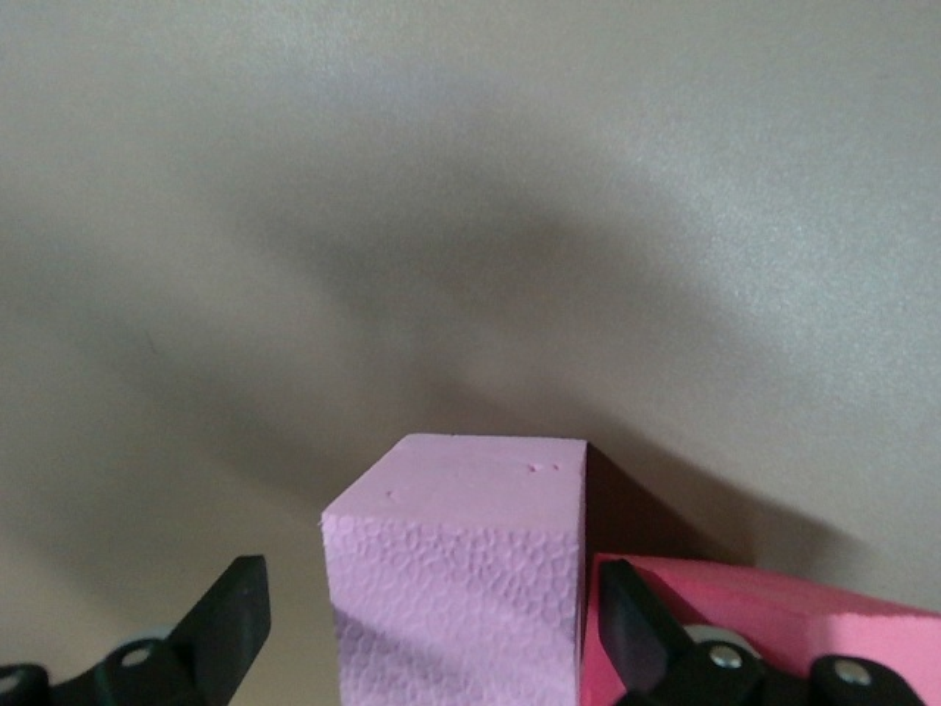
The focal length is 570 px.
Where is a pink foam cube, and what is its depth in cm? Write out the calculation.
Pixel: (452, 543)
Endpoints: (328, 570), (581, 570)
Size in pixels = 581 - 328 = 253 px
Real size ≈ 5.7 cm
Depth = focal length × real size / size in pixels = 570 × 5.7 / 253 = 12.8 cm
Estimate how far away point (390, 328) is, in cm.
18.7
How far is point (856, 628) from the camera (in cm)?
11.1
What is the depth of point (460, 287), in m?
0.178
